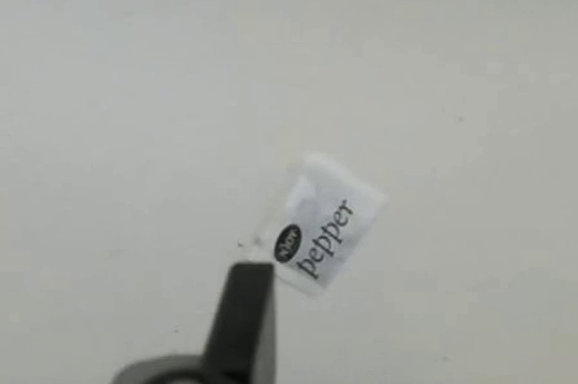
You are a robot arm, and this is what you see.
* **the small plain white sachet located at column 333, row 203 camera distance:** 0.29 meters
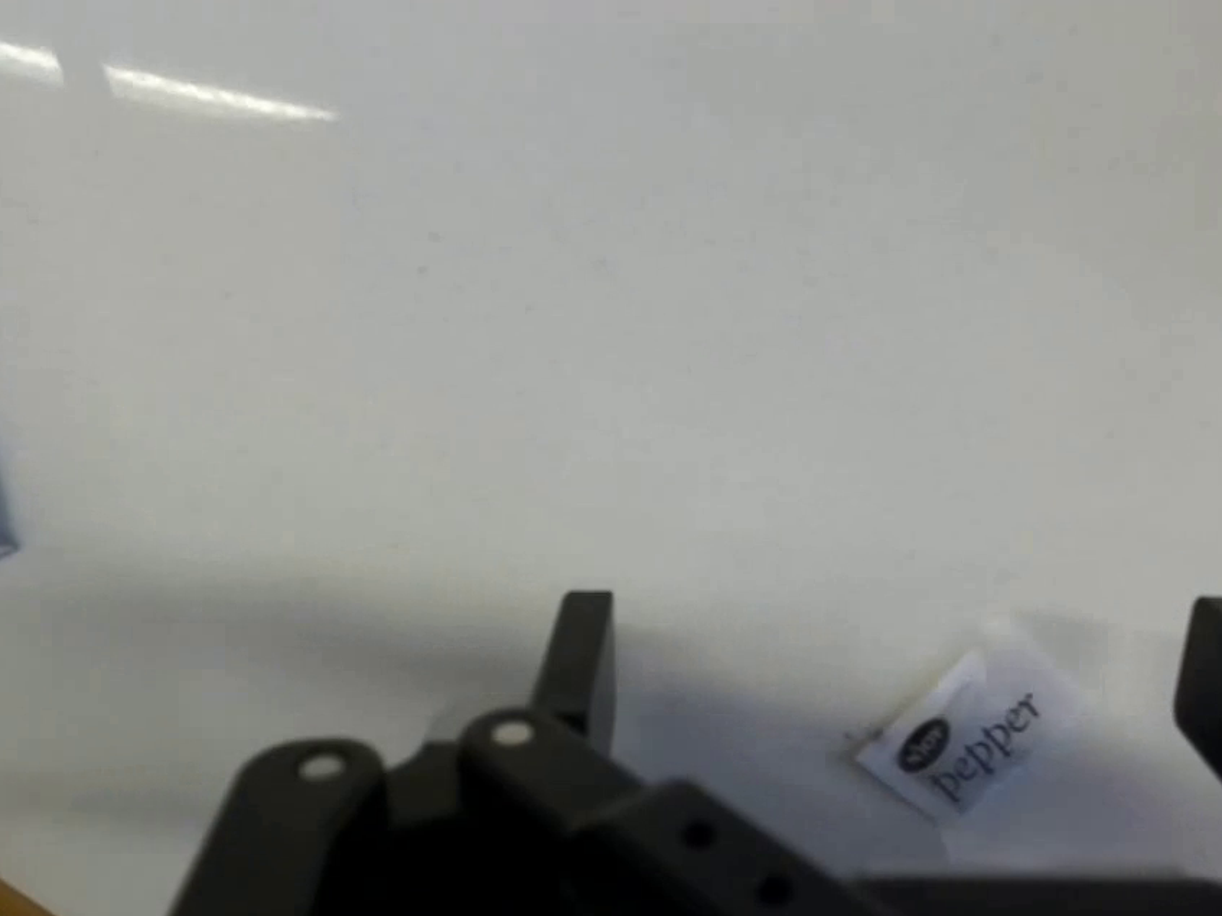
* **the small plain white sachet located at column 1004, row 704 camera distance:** 0.20 meters
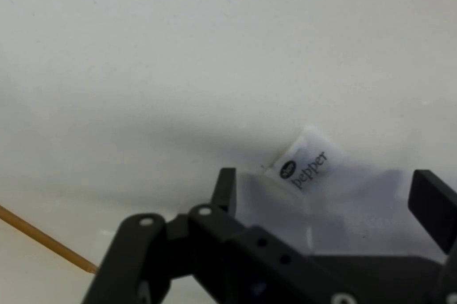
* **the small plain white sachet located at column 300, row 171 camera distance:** 0.18 meters
